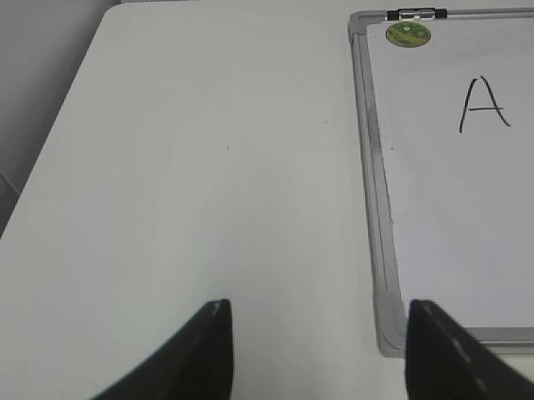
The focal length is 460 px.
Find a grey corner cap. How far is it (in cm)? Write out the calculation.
Location: (391, 318)
Edges: (388, 294), (394, 356)
Size in pixels = √((394 − 388)² + (356 − 294)²) = 62 px
Physical size ≈ 4.9 cm
Distance from the camera = focal length × physical size / size in pixels = 460 × 4.9 / 62 = 36.4 cm
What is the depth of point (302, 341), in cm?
36.3
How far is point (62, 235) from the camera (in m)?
0.43
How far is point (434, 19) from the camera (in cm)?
60.9
